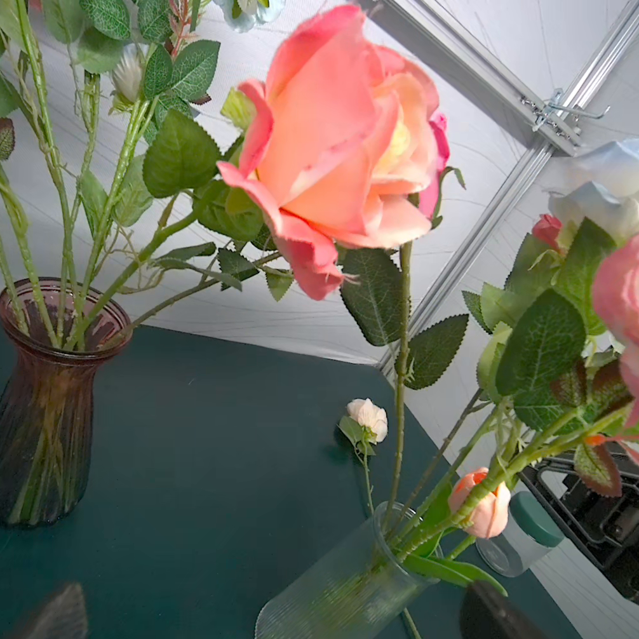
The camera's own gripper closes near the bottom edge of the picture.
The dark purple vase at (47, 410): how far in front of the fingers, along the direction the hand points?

About 0.246 m.

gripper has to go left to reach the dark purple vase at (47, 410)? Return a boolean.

True

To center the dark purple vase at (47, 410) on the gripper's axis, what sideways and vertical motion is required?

Left: 0.190 m / down: 0.105 m.

